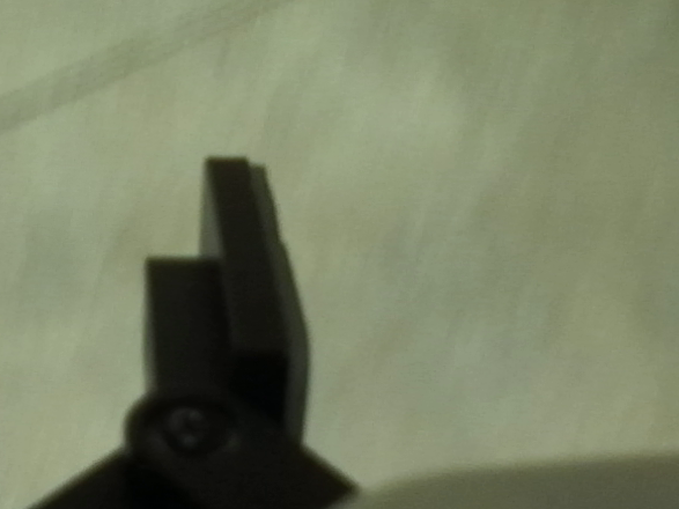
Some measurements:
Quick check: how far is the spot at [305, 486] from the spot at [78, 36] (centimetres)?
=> I get 23.1 centimetres.
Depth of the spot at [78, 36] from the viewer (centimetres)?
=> Close to 31.1 centimetres.
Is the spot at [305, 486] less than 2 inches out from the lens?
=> No
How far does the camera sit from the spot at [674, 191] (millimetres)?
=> I'd say 432 millimetres.
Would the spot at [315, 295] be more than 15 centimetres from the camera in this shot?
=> Yes
